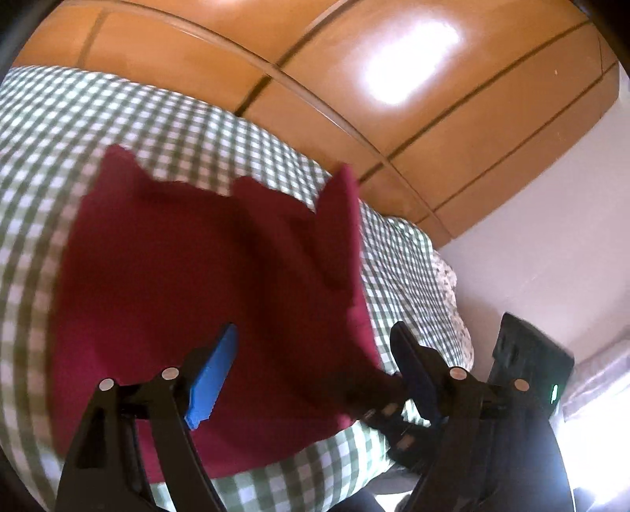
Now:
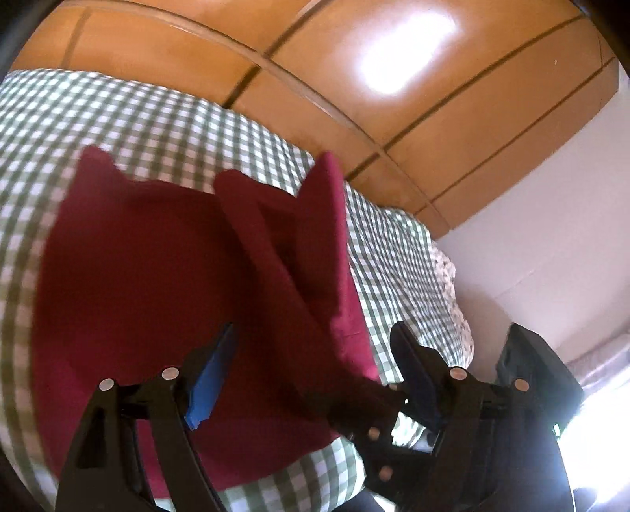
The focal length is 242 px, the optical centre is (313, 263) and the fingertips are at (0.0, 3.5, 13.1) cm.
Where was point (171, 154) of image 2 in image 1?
[187, 157]
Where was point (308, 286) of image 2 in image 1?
[322, 288]
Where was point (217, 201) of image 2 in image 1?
[235, 204]
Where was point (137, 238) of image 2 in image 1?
[158, 234]
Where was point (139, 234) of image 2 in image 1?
[160, 230]
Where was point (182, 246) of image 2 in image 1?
[201, 243]
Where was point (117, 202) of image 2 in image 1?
[140, 199]
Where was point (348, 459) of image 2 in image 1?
[352, 452]
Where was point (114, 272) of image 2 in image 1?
[136, 264]
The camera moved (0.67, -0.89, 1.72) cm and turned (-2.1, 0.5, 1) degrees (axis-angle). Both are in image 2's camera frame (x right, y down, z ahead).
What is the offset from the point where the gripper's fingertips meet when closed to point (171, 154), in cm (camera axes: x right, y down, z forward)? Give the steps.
In image 1: (187, 157)
Lens distortion: too large to triangulate
Depth by eye ≈ 23.7 cm
Right of the camera ≈ -17.4 cm
Down from the camera ≈ -13.4 cm
Offset = (right, down, depth) - fingertips = (-17.4, -13.4, 23.7) - (0.0, 3.5, 13.1) = (-17.4, -16.9, 10.6) cm
Would closing now pinch that exact spot? no
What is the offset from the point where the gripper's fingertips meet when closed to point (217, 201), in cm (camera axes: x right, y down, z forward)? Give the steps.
In image 1: (235, 204)
Lens distortion: too large to triangulate
Depth by eye ≈ 22.0 cm
Right of the camera ≈ -9.4 cm
Down from the camera ≈ -6.1 cm
Offset = (right, down, depth) - fingertips = (-9.4, -6.1, 22.0) - (0.0, 3.5, 13.1) = (-9.4, -9.6, 8.9) cm
Would closing now pinch that exact spot? no
